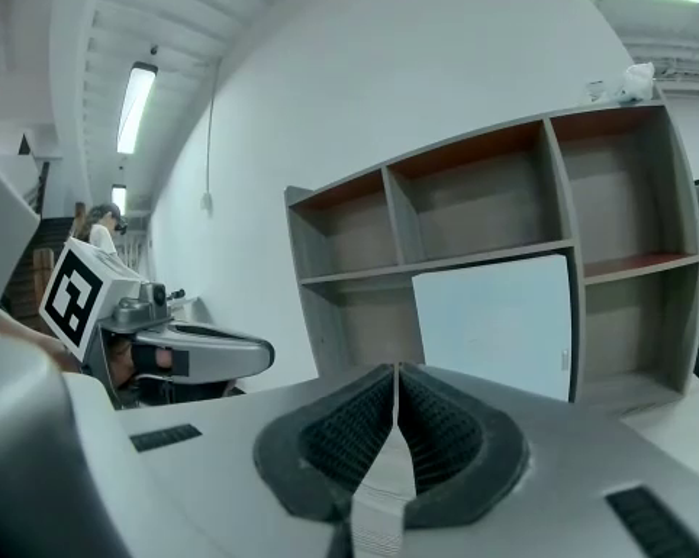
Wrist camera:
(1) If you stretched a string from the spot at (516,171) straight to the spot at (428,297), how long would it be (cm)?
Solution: roughly 34.1 cm
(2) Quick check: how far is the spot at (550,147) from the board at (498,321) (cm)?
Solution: roughly 30.3 cm
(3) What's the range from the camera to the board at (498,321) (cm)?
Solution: roughly 29.0 cm
